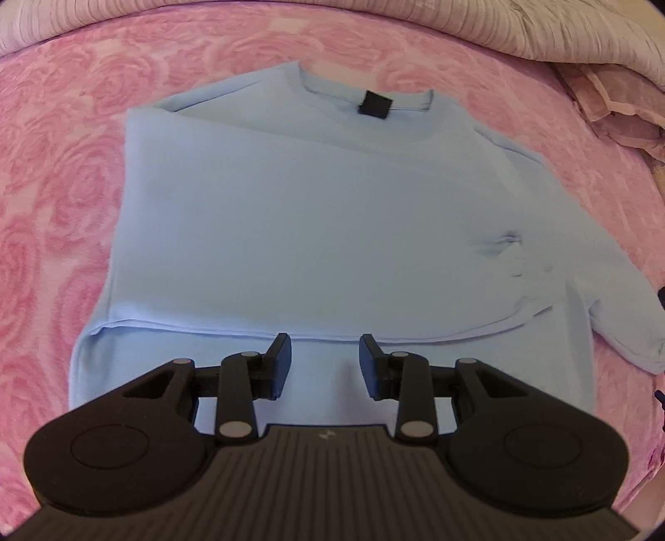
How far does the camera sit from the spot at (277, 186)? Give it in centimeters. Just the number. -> 24.9
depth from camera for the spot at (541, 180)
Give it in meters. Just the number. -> 0.322
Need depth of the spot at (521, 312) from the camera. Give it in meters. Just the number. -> 0.249
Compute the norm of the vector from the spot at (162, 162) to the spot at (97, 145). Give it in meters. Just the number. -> 0.093
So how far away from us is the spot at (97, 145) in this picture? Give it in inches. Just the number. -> 9.1
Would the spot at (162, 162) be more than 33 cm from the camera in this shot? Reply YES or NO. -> NO
